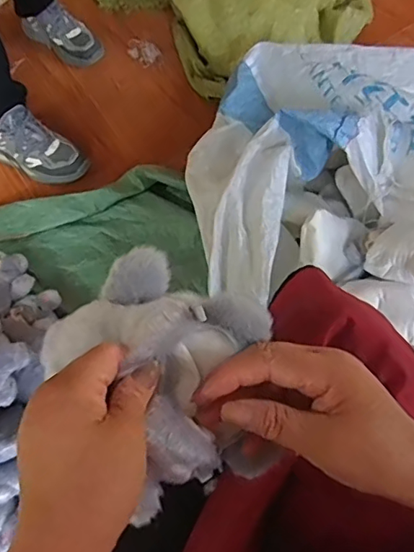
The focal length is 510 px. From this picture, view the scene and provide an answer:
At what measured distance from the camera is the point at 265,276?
2.515ft

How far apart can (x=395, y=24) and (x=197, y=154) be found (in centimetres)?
73.9

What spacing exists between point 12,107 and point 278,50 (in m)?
0.527

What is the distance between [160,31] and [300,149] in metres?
0.667

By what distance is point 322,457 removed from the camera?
29.9cm

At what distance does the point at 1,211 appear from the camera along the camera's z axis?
1008mm

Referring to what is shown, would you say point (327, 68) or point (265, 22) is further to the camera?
point (265, 22)

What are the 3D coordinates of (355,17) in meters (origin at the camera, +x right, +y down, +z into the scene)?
(0.345, -0.602, 1.179)

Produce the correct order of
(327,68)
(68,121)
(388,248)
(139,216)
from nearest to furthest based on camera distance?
(388,248)
(327,68)
(139,216)
(68,121)

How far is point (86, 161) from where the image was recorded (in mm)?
1082

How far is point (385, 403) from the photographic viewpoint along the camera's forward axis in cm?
30.9

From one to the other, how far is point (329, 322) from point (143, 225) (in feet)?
1.963

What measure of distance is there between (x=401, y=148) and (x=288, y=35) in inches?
18.01

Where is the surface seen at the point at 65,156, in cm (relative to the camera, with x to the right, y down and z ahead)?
(-29.5, -25.0, 104.6)

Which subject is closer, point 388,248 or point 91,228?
point 388,248

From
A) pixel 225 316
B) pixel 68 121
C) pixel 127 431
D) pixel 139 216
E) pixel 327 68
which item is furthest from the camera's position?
pixel 68 121

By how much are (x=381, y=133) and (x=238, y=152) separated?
215 millimetres

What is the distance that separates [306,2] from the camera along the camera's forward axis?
3.629 ft

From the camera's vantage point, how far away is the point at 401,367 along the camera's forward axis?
0.450m

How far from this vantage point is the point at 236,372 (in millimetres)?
308

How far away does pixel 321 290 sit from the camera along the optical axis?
52.7 cm

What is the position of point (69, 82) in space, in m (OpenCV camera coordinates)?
(-0.325, -0.458, 1.183)

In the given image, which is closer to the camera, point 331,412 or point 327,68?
point 331,412
